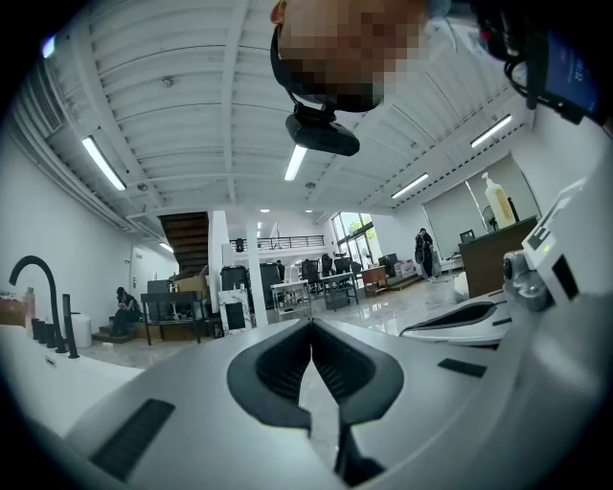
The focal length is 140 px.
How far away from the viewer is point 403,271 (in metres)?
4.457

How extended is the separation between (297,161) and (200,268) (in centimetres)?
411.9

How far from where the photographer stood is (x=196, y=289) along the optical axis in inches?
90.98

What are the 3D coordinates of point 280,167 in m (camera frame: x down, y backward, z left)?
(-1.526, -2.581, 0.562)

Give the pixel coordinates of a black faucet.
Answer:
(54, 297)

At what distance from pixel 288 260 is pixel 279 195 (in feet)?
10.062

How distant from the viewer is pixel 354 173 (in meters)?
3.060

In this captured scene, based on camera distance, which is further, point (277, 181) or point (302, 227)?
point (302, 227)

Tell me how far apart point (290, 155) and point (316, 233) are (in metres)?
4.026

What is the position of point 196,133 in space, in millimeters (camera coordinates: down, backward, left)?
(-1626, -1447, 1612)

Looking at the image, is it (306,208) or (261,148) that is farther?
(306,208)

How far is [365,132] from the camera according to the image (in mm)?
1807

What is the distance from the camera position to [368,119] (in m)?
1.647

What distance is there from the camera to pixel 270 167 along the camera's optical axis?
8.307ft

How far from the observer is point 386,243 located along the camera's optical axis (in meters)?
5.336

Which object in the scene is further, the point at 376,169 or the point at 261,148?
the point at 376,169

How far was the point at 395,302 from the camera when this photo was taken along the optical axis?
249.0cm

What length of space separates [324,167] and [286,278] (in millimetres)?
2552
